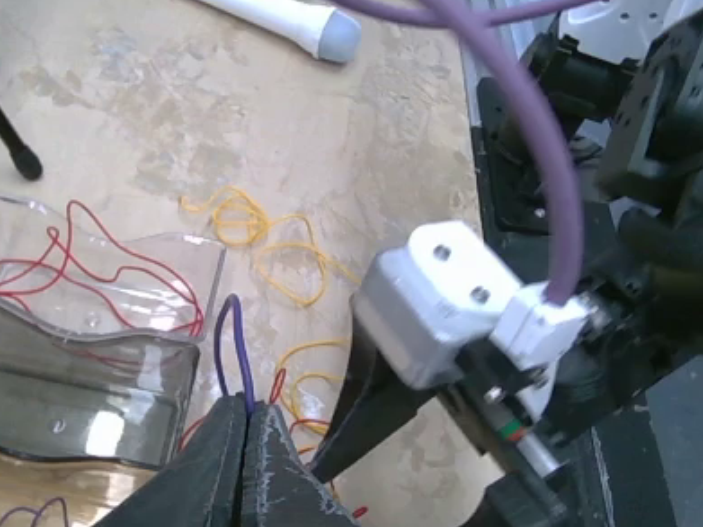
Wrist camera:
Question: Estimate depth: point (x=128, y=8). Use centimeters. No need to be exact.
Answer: 68

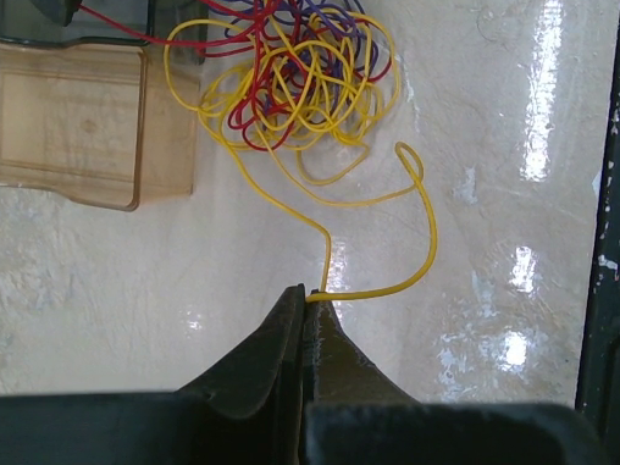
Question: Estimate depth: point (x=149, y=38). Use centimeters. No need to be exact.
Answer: 23

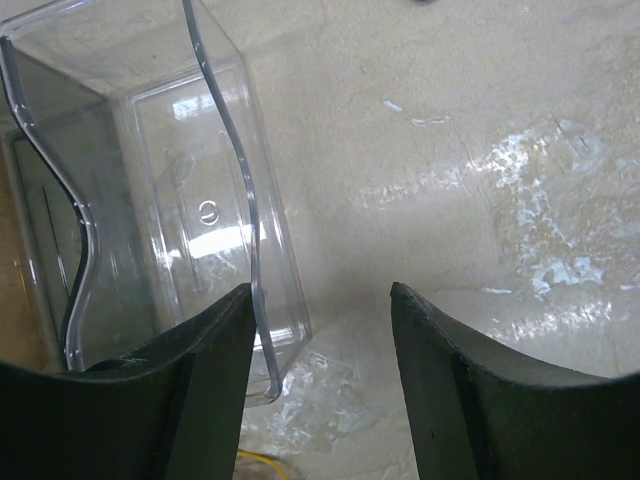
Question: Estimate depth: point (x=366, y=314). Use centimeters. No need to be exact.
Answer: 19

